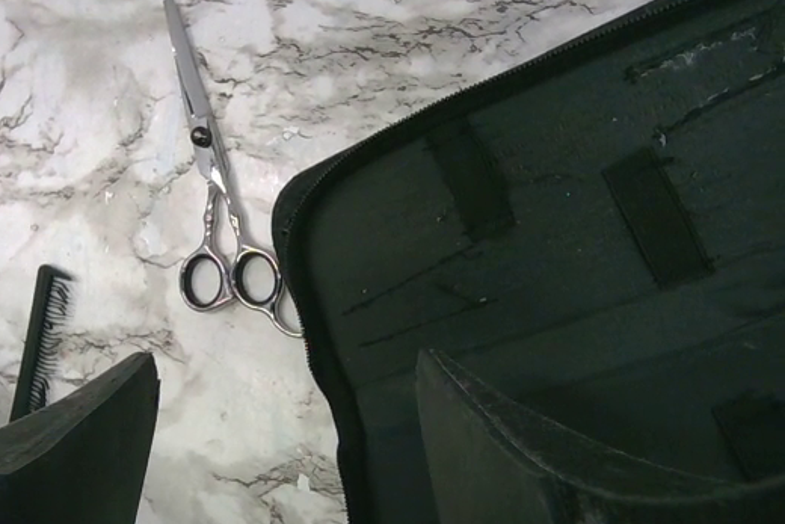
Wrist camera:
Input: Suppose the plain scissors at pixel 206,138 gets nudged to the left in the picture; would it end up more centred?
a: yes
b: no
Output: b
Input: If the robot turns its camera a little to the right, does the plain scissors at pixel 206,138 move toward the middle of the view?
a: no
b: yes
Output: a
Input: If this picture were rotated 90 degrees clockwise, which of the plain scissors at pixel 206,138 or the black comb at pixel 55,286 would be further left?
a: the black comb
b: the plain scissors
Output: a
